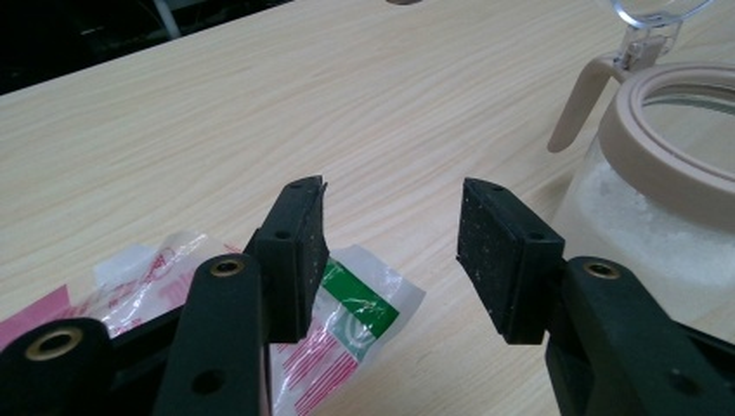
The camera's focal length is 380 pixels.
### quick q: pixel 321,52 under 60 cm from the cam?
Yes

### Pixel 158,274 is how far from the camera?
16.3 cm from the camera.

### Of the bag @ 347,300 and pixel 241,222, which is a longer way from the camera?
Farther: pixel 241,222

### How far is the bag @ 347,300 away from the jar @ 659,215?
Somewhere around 11.5 cm.

